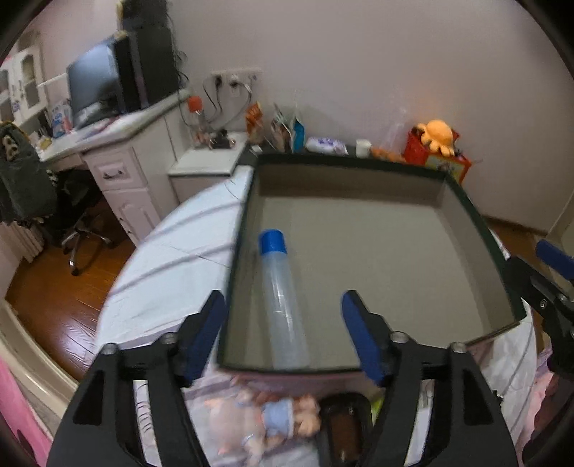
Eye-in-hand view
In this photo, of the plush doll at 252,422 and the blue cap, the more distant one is the blue cap.
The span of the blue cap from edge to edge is 2.3 cm.
